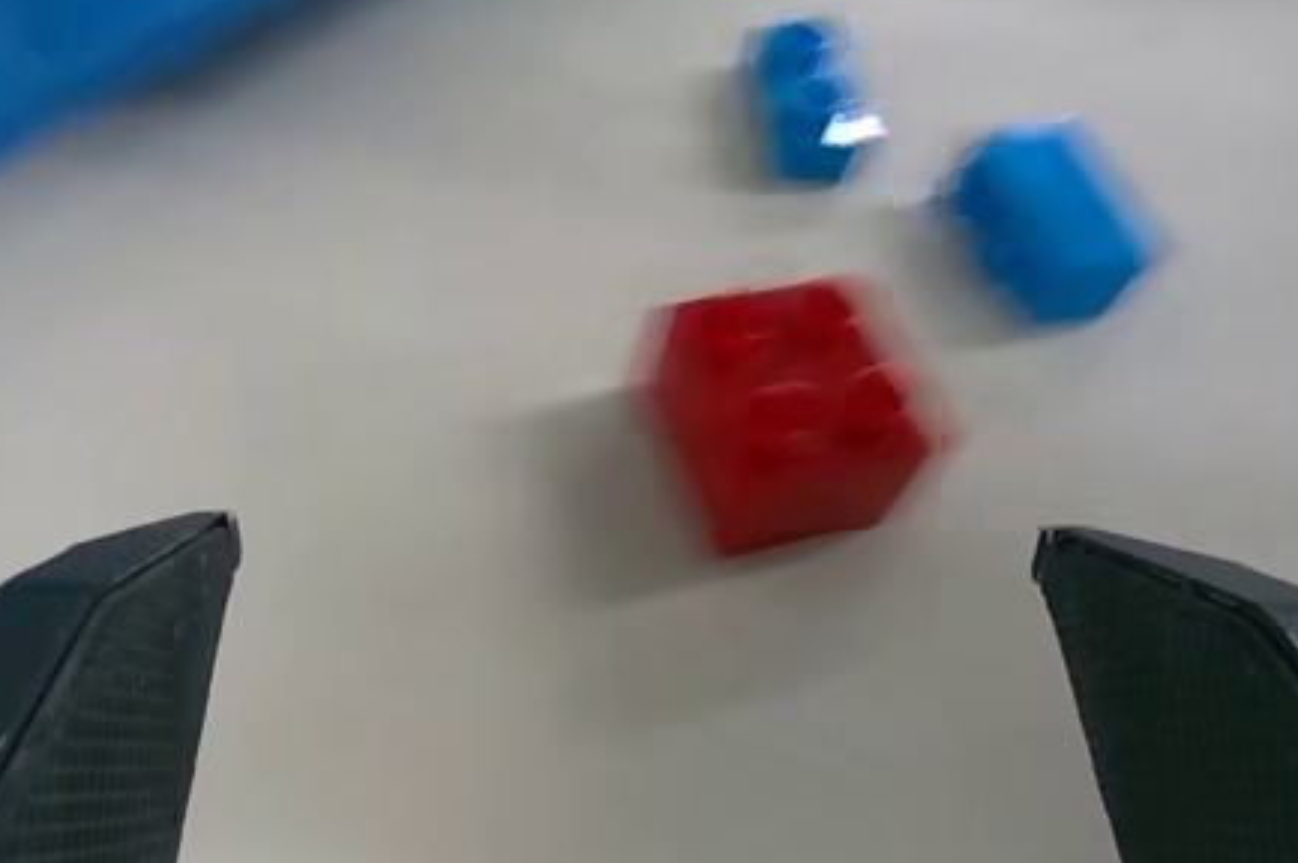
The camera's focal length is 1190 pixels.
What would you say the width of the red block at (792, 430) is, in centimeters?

About 3.3 centimeters.

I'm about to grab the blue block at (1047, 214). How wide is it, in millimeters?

About 29 millimeters across.

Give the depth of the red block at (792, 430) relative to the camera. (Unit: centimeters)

15.7 centimeters.

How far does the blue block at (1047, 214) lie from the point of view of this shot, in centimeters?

Roughly 19.7 centimeters from the viewpoint.

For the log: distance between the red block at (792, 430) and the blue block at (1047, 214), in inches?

Close to 3.0 inches.

